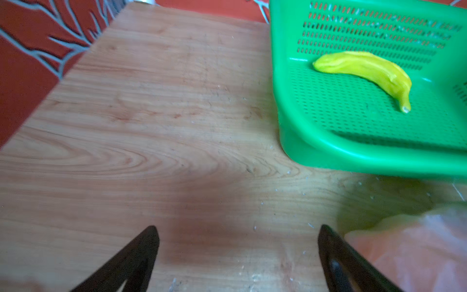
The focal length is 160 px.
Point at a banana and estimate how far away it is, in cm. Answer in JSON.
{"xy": [362, 64], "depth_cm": 27.4}
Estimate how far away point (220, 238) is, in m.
0.163
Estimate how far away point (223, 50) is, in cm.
30.6
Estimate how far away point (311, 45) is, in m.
0.285
